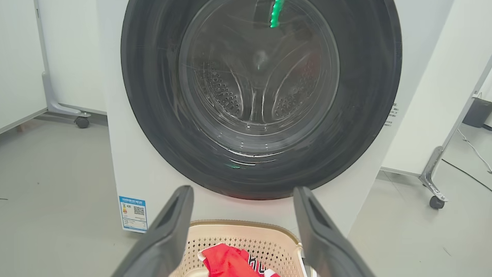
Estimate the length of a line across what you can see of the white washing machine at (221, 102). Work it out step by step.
Physical span ≈ 50.3 cm
Edges: (106, 102), (409, 102)
Span in pixels = 409 − 106 = 303 px
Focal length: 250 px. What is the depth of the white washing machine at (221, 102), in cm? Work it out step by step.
Depth = focal length × physical span / span in pixels = 250 × 50.3 / 303 = 41.5 cm
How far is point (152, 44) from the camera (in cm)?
35.7
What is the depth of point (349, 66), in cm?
38.2
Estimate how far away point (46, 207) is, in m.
0.597
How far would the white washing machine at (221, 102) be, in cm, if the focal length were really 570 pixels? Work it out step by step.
Depth = focal length × physical span / span in pixels = 570 × 50.3 / 303 = 94.6 cm
